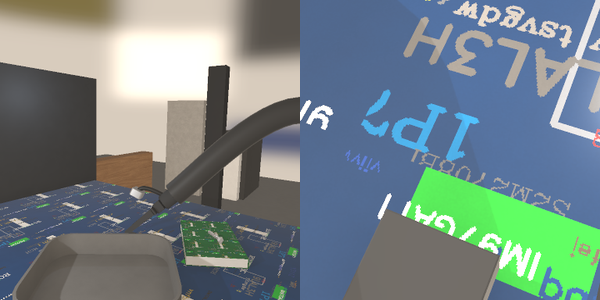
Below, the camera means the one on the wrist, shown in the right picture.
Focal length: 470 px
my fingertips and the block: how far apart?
1.3 cm.
